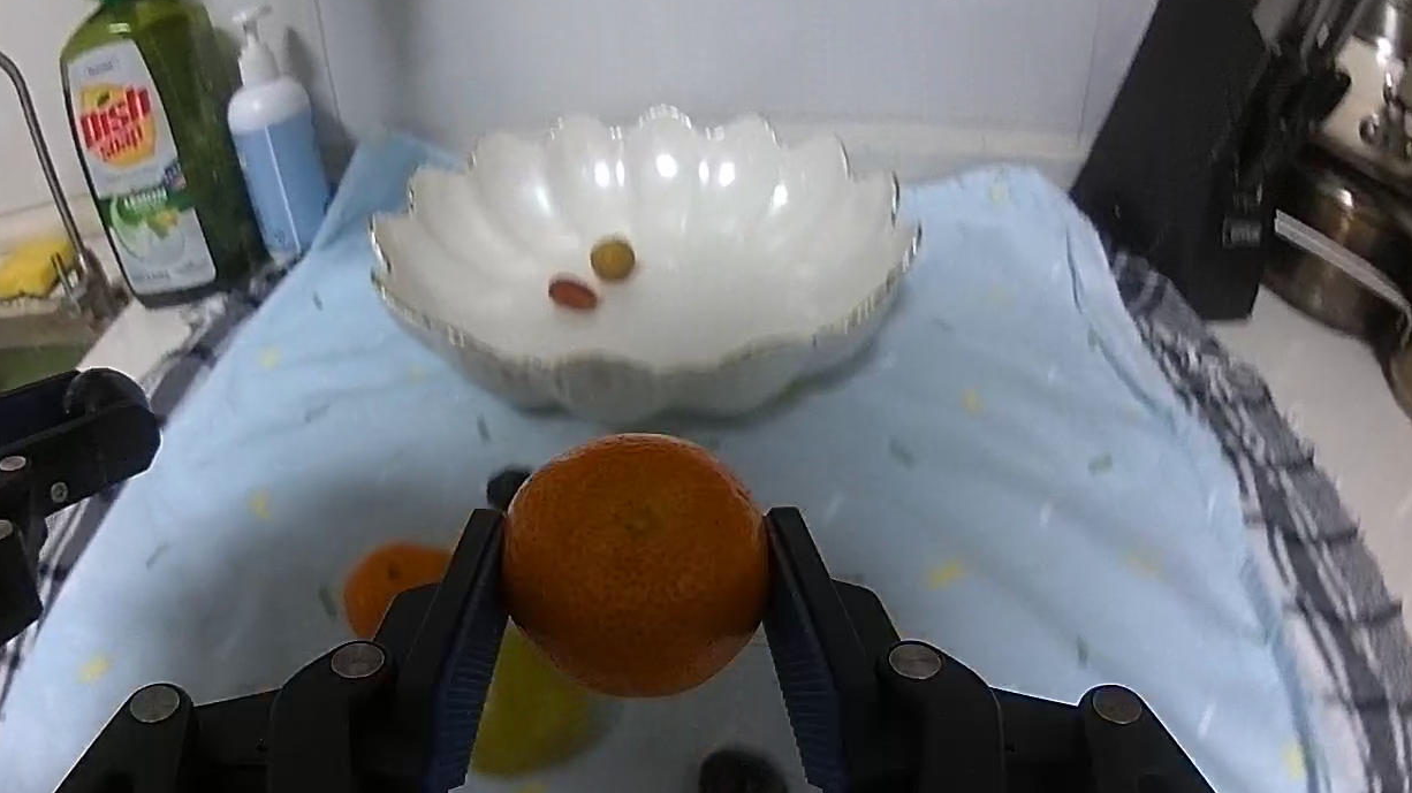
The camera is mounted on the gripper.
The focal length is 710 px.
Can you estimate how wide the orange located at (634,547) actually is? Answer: 1.5 in
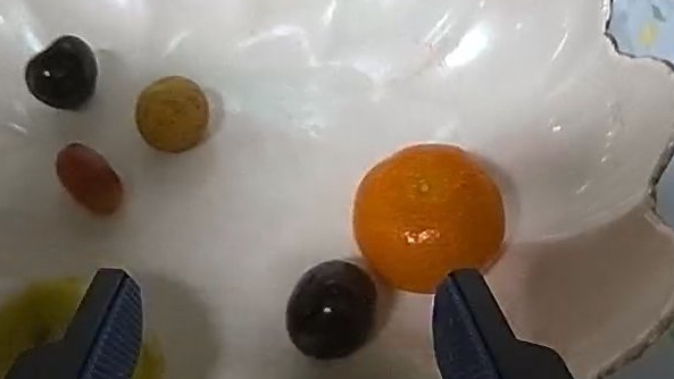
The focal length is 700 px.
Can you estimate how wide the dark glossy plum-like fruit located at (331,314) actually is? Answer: 1.0 in
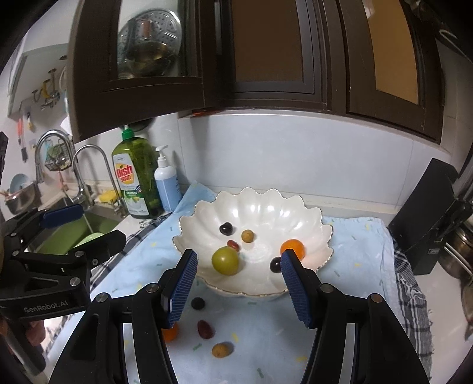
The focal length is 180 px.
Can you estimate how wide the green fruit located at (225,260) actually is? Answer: 1.8 in
